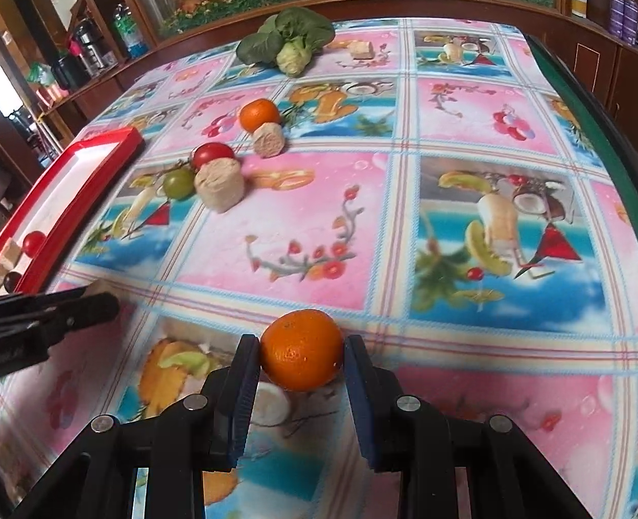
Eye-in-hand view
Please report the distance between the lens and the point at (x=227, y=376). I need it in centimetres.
Roughly 8.6 cm from the viewpoint.

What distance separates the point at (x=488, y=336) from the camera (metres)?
I'd estimate 0.131 m.

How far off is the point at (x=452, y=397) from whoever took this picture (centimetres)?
Estimated at 11.9 cm.

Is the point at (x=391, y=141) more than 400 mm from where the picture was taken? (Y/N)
N

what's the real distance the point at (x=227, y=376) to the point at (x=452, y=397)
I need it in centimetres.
Looks like 9.6 cm.

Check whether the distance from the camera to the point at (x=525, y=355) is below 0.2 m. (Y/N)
Y

